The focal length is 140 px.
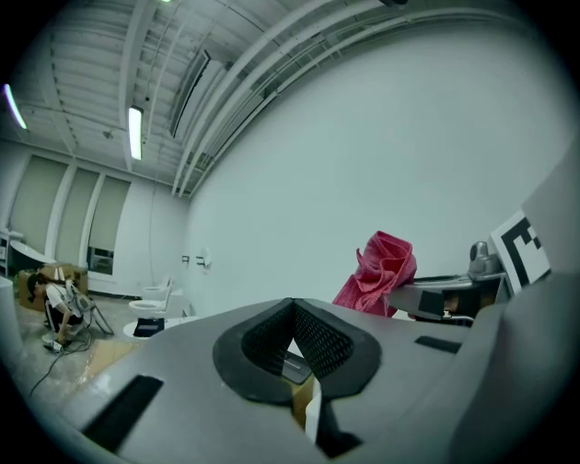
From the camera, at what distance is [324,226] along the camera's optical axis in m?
0.53

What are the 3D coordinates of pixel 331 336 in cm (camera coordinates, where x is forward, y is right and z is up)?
(6.5, 2.3, -5.8)

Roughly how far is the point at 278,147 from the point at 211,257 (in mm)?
1198

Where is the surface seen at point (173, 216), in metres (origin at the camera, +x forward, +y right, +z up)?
(2.798, -2.827, 0.363)

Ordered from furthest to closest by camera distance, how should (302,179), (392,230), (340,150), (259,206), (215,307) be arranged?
(215,307), (259,206), (302,179), (340,150), (392,230)

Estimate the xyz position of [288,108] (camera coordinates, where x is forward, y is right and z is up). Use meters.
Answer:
(0.899, -0.012, 0.999)

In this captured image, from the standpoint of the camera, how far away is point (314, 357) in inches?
3.03

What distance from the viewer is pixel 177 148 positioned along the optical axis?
1878mm

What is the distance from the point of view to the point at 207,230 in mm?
1531

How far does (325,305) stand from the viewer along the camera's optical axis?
0.10m

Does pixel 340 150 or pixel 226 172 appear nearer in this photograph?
pixel 340 150

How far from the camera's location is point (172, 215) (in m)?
2.79

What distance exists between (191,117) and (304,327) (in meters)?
2.23

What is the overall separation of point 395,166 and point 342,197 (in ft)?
0.72

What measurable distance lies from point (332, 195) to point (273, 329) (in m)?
0.53

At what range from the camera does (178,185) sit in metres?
2.65

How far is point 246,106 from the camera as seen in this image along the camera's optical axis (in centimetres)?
115.5

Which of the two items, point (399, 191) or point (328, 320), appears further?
point (399, 191)

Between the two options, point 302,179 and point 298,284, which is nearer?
point 298,284

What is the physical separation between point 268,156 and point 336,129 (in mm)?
522

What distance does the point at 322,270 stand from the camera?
50.3 centimetres

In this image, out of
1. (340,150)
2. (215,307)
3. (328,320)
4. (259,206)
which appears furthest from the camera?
(215,307)

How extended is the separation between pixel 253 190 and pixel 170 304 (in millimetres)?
1699
